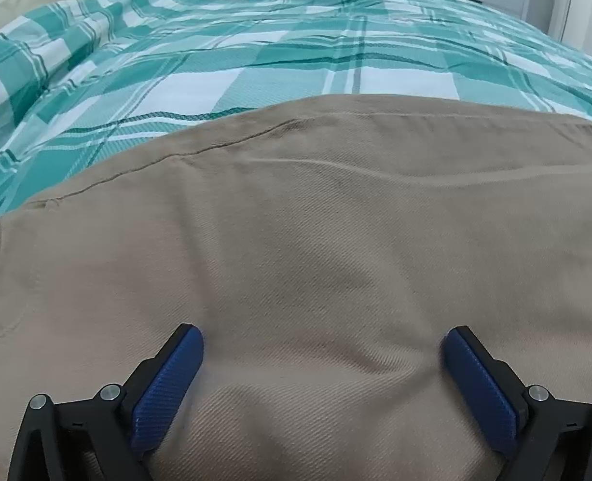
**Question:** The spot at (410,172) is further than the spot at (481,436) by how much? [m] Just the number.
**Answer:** 0.069

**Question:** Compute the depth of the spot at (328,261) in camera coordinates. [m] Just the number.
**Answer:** 0.103

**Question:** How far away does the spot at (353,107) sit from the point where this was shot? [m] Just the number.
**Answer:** 0.165

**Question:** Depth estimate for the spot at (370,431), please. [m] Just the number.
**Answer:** 0.067

